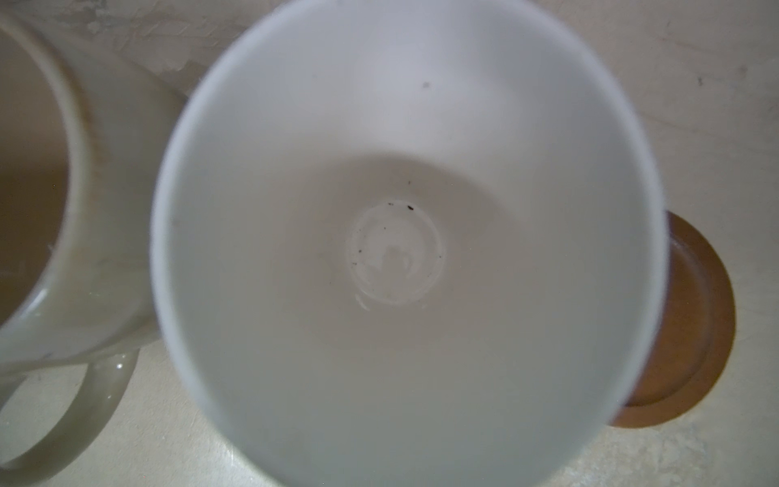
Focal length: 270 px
- Tell me the distance from the viewpoint to the white cup near x=87, y=114. Tell me briefly.
- Its depth is about 6.4 cm.
- Fingertips to the brown coaster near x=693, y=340: how far? Tell me briefly.
- Approximately 16.8 cm.
- Right or left: which way to slide the gripper toward the white cup near x=87, y=114? Tell me briefly.
- Pretty sure it's left.
